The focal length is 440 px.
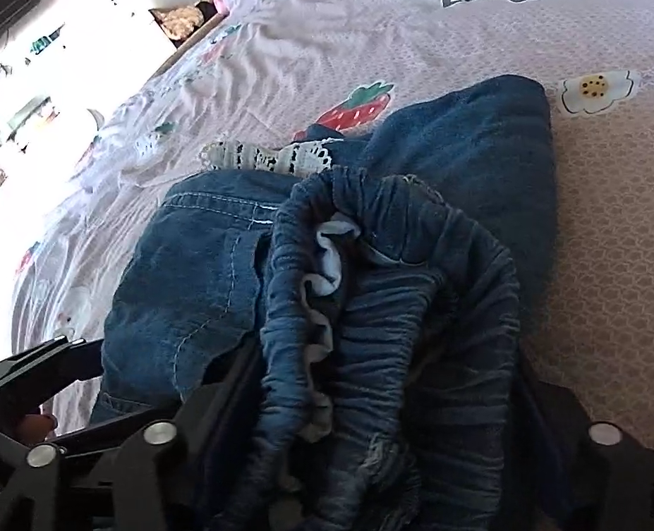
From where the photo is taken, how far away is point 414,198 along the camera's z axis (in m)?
0.10

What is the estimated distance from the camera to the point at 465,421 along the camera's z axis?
0.08 meters

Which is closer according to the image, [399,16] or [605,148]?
[605,148]

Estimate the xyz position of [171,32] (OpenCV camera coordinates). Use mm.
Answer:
(-706, -986, 1599)

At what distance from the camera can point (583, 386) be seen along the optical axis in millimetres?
89

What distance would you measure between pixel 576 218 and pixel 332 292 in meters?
0.08

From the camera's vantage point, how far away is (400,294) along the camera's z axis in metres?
0.09

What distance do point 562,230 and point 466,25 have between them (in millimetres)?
191

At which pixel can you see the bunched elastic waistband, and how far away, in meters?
[387,376], 0.086 meters

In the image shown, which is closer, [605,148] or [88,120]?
[605,148]

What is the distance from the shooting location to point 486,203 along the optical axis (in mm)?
113

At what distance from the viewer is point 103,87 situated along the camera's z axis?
4.608 ft

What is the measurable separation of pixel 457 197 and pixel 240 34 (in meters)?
0.59

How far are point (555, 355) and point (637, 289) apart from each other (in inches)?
1.13

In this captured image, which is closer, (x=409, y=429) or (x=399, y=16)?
(x=409, y=429)

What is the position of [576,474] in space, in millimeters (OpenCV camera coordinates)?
(42, 38, 61)

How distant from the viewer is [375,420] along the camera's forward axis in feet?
0.27

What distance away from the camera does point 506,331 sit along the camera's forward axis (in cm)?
8.7
